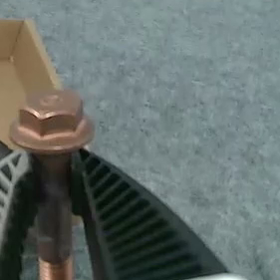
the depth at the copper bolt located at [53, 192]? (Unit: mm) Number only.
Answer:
115
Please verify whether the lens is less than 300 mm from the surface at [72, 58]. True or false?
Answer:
false
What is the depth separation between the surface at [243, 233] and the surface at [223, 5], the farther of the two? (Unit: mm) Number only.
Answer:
239
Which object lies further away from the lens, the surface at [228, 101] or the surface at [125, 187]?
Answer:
surface at [228, 101]
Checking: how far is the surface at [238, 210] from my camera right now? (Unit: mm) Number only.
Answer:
331
